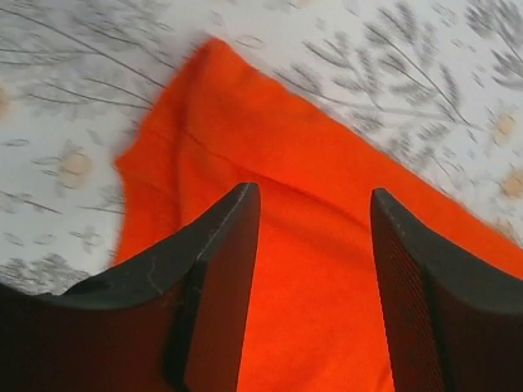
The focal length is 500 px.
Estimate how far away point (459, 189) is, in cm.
27.8
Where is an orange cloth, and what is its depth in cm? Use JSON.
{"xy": [226, 126], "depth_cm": 22.0}
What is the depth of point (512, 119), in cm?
27.7
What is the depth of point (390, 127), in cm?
25.4
